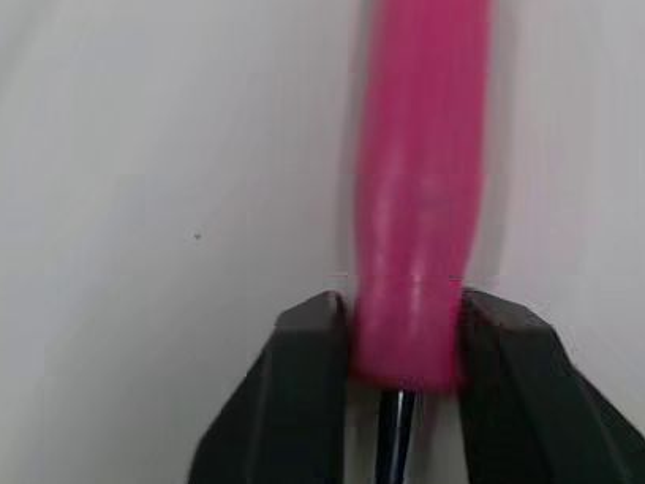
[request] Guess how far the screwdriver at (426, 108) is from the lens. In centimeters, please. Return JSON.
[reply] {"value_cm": 10}
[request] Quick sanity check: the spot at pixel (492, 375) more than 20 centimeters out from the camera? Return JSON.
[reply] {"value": false}
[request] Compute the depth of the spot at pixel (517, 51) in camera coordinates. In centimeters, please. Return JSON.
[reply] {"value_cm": 12}
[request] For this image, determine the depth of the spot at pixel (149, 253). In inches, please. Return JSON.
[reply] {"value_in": 4}
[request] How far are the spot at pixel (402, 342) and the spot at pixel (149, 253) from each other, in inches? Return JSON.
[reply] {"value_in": 2}
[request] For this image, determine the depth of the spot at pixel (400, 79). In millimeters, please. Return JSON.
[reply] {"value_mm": 99}
